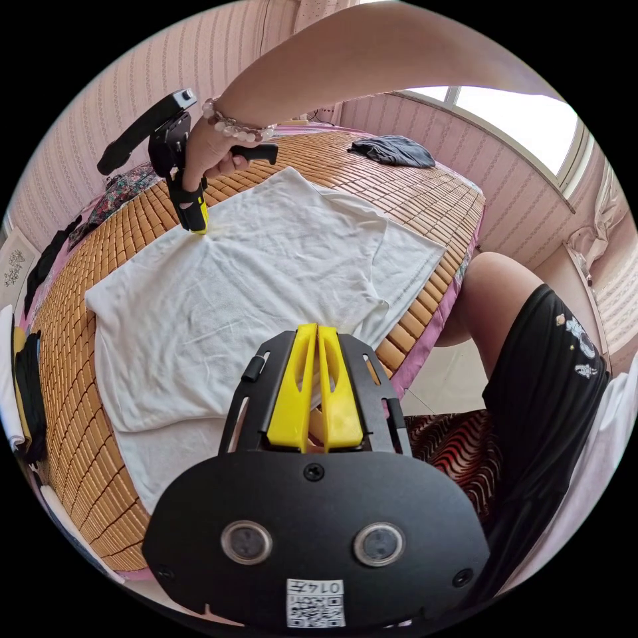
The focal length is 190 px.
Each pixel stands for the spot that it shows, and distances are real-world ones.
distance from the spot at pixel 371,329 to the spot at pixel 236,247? 220 millimeters.
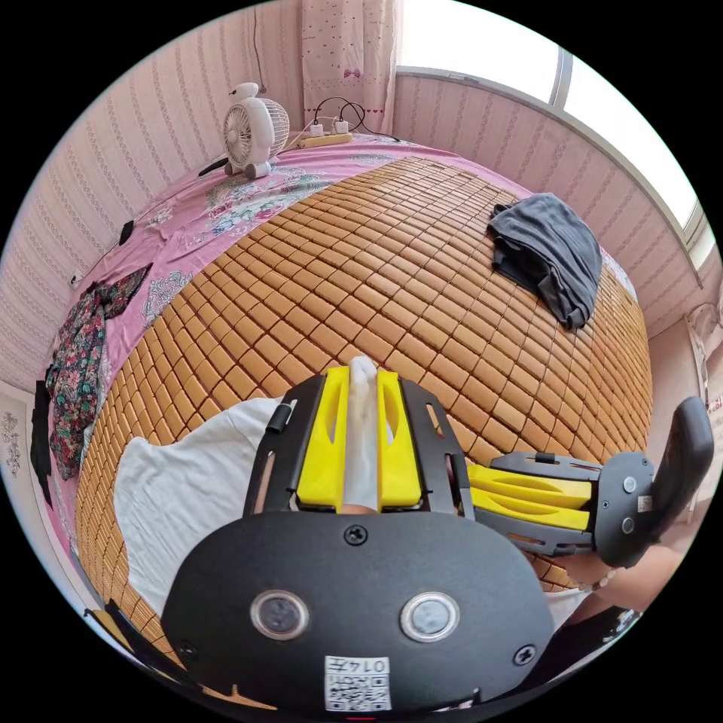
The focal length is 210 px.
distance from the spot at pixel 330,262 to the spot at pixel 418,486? 288 millimeters.
